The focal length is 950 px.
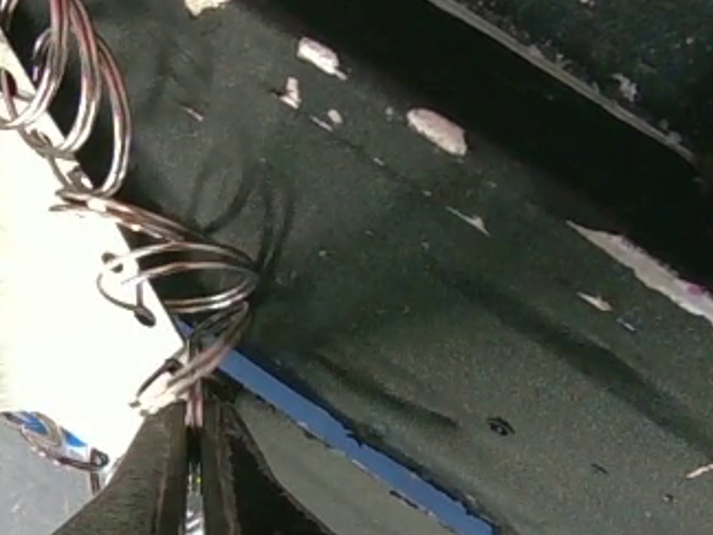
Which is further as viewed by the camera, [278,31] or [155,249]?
[155,249]

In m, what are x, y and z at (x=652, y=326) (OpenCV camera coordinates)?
(0.033, 0.007, 0.113)

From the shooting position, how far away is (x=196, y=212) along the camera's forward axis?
13.3 centimetres

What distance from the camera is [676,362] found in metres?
0.115

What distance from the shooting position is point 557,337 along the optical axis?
12.0 centimetres

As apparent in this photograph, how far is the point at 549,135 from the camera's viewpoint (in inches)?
4.38

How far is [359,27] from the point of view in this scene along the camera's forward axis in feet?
0.361

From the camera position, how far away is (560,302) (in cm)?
11.6

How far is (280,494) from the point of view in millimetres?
105

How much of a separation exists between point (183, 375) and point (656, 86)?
7.7 cm

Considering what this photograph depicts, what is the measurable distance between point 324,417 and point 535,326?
1.71 inches

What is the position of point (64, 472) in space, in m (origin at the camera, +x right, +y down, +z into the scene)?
(-0.067, 0.047, 0.210)

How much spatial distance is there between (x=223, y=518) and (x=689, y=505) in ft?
0.213

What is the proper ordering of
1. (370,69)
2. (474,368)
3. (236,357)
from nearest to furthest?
(370,69) → (474,368) → (236,357)

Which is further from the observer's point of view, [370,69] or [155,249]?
[155,249]

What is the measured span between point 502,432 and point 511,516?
1.8cm

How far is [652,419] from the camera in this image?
0.122 metres

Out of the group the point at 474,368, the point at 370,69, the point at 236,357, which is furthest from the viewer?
the point at 236,357

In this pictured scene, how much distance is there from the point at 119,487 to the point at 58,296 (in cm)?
5.4

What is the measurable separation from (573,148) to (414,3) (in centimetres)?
2.5

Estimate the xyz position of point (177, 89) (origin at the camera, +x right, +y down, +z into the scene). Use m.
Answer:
(-0.023, -0.023, 0.119)

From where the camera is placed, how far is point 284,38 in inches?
4.26

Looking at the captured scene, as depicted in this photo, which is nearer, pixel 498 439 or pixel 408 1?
pixel 408 1
